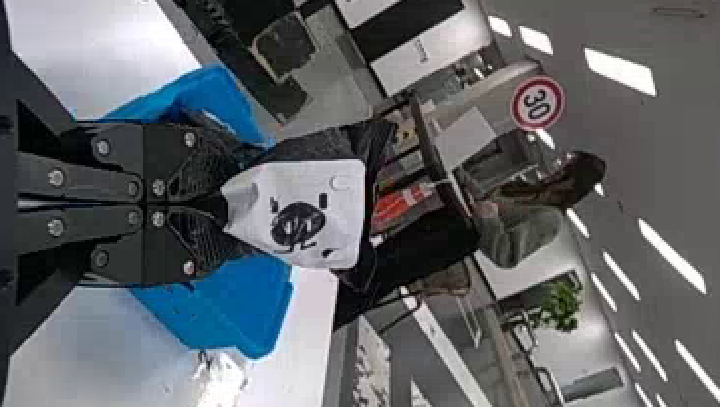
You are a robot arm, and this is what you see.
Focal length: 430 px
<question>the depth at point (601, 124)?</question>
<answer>Point (601, 124) sits about 4687 mm away.</answer>
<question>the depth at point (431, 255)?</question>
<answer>Point (431, 255) sits about 1927 mm away.</answer>
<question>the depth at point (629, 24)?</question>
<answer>Point (629, 24) sits about 3281 mm away.</answer>
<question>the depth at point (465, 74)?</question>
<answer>Point (465, 74) sits about 6991 mm away.</answer>
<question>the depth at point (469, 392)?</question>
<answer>Point (469, 392) sits about 4549 mm away.</answer>
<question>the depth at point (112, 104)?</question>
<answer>Point (112, 104) sits about 451 mm away.</answer>
